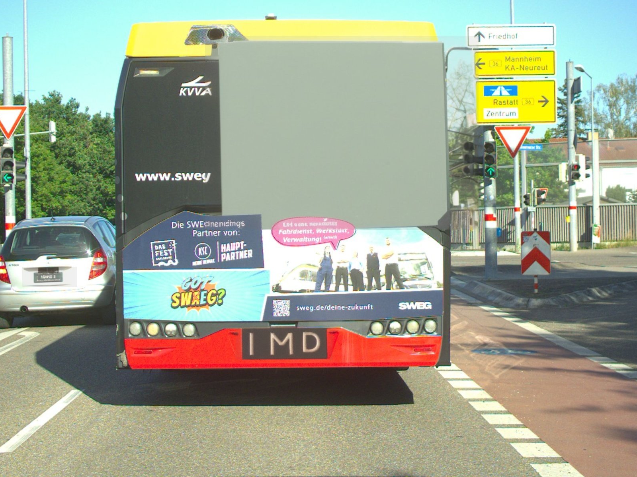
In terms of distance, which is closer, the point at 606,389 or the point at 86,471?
the point at 86,471

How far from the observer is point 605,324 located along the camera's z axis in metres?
19.6

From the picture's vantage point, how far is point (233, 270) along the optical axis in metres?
10.1

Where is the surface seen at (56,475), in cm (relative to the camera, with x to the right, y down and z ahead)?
(-156, 140, 813)

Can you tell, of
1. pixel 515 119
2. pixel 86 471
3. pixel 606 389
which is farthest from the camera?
pixel 515 119

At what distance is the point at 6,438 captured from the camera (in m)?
9.57

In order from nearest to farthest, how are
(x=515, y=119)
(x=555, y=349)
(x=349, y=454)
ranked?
1. (x=349, y=454)
2. (x=555, y=349)
3. (x=515, y=119)

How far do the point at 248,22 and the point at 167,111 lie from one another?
2.91 feet

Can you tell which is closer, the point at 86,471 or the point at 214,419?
the point at 86,471

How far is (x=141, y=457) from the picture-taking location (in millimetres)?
8726

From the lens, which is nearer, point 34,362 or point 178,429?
point 178,429

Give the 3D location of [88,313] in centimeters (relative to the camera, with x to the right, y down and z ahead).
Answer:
(-325, 106, 1930)

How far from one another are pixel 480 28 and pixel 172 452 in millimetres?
22849

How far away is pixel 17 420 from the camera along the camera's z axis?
34.5 ft

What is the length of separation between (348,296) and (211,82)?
1.86m

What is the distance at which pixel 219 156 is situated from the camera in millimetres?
10013

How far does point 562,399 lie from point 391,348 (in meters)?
2.20

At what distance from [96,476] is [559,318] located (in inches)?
521

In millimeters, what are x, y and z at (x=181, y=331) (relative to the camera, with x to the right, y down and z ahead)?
(-1016, 688, 10110)

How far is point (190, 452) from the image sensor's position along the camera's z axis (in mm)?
8955

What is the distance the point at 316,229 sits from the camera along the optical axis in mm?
10452

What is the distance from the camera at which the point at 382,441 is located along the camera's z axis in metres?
9.42

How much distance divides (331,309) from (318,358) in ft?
1.21
